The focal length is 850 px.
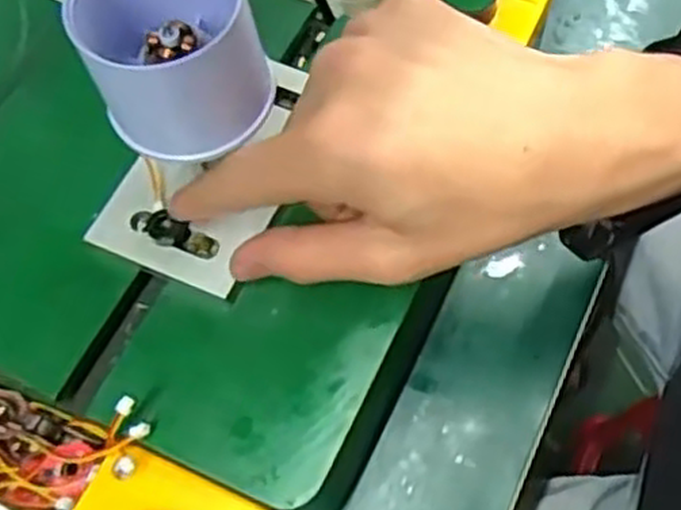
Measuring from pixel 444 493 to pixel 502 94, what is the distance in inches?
7.02

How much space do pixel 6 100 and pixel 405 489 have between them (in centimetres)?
22.9

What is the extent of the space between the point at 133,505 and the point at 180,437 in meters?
0.026

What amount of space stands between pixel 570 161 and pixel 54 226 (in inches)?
7.88

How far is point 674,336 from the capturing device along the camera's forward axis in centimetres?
61.2

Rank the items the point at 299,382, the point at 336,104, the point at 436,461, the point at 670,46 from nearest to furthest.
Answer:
the point at 336,104, the point at 670,46, the point at 299,382, the point at 436,461

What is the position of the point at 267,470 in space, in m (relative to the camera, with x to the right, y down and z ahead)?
(-0.023, 0.072, 0.304)

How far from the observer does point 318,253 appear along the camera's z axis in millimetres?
297

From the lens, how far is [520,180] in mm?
256

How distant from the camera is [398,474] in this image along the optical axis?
1.190 feet

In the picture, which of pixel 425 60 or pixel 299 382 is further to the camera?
pixel 299 382

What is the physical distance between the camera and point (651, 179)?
264 millimetres

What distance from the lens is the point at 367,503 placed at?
1.185 ft

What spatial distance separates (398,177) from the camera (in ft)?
0.827

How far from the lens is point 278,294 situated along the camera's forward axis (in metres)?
0.327

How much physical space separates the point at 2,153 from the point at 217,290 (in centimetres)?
10.9

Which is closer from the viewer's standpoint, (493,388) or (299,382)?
(299,382)

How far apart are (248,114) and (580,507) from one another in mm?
393

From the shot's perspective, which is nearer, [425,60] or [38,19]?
[425,60]

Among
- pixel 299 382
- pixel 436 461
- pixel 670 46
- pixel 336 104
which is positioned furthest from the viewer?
pixel 436 461

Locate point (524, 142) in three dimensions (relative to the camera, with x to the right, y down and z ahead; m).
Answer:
(0.056, -0.034, 0.254)

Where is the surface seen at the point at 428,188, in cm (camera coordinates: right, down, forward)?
(2.7, -2.0, 25.3)

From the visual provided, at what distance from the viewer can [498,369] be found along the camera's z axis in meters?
0.380
